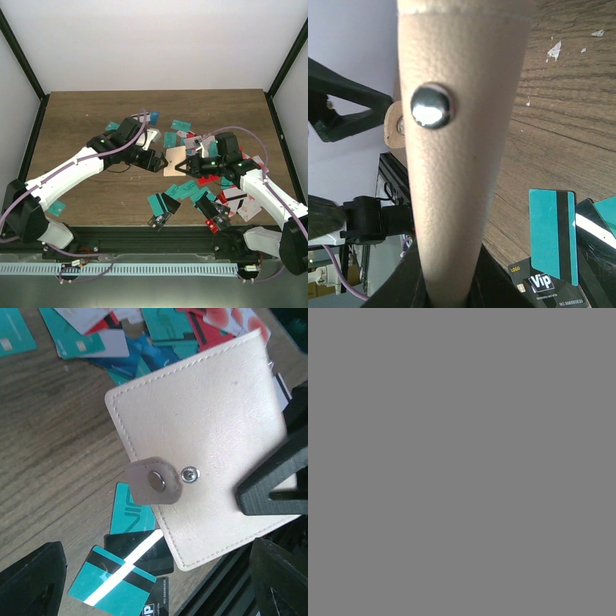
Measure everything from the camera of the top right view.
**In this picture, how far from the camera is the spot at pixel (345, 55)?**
Roughly 63.8cm.

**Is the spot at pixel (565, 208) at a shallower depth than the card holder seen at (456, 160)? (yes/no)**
no

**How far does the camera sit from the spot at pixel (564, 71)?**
Its depth is about 25.0cm.

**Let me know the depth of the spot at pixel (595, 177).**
I'd say 22.4cm.

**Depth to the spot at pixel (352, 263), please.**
I'd estimate 121.5cm.

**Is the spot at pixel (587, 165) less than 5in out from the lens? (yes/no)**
no

